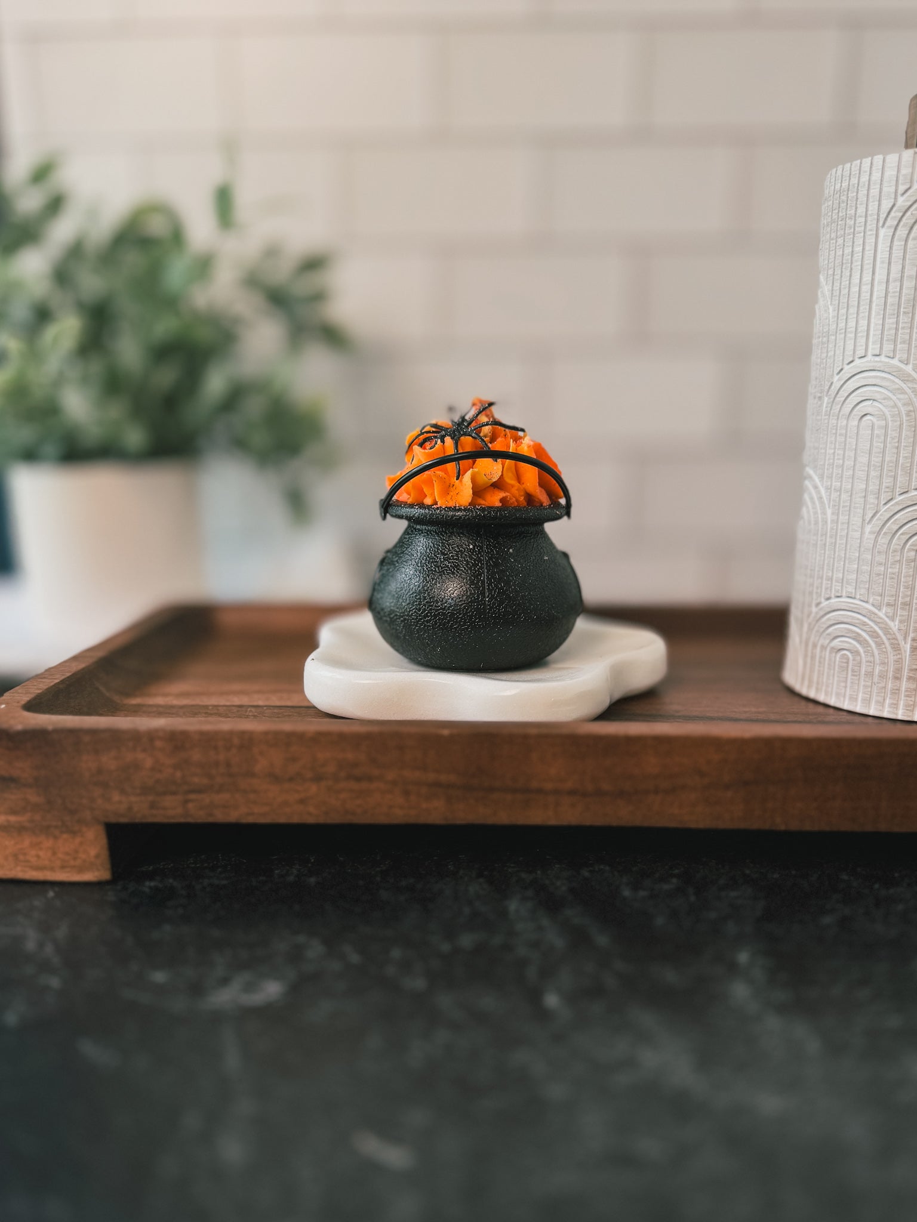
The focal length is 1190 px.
[request] Depth of the cauldron handle near (x=467, y=457) from the viewer in cm? No need to be exact.
[reply] 50 centimeters
[request] What would a ruler say the white ceramic stand near (x=483, y=694) is, lengthwise in cm? No need to be exact.
[reply] 15 centimeters
[request] For a 3.5 centimeters opening, is the small black pot near (x=474, y=588) narrow enough?
[reply] no
[request] Which one is farther, camera-wise: the small black pot near (x=474, y=588) or the white ceramic planter near (x=105, y=544)?
[reply] the white ceramic planter
[request] Measure longest side of the black plastic spider near (x=459, y=431). Give it in cm. No need to be exact.
[reply] 5 centimeters
[request] Give the depth of the white ceramic stand near (x=483, y=694) relative to the camera. Give it in cm. No need to be exact.
[reply] 48 centimeters
